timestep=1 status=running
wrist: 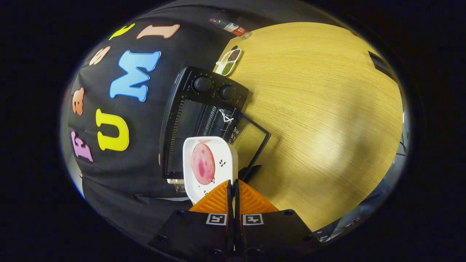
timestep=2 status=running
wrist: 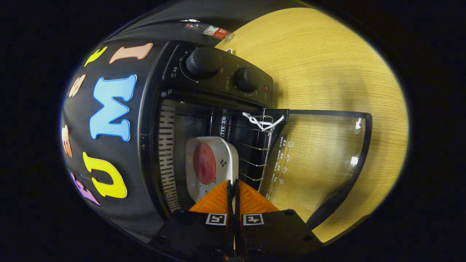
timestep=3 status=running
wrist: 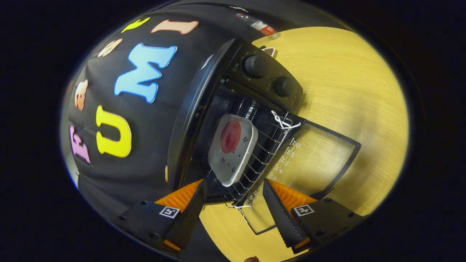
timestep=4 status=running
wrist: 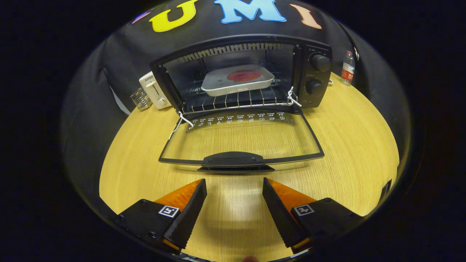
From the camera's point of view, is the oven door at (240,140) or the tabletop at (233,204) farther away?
The oven door.
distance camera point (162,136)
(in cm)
Around 26.8 cm.
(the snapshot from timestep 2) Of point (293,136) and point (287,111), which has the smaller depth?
Point (287,111).
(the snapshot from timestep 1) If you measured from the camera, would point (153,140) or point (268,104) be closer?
Point (268,104).
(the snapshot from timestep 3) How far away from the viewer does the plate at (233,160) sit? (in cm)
Around 22.7 cm.
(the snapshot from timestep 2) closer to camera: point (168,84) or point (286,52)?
Point (168,84).
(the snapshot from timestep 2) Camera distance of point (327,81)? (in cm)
Around 11.9 cm.
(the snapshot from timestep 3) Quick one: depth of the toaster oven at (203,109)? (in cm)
Around 12.4 cm.
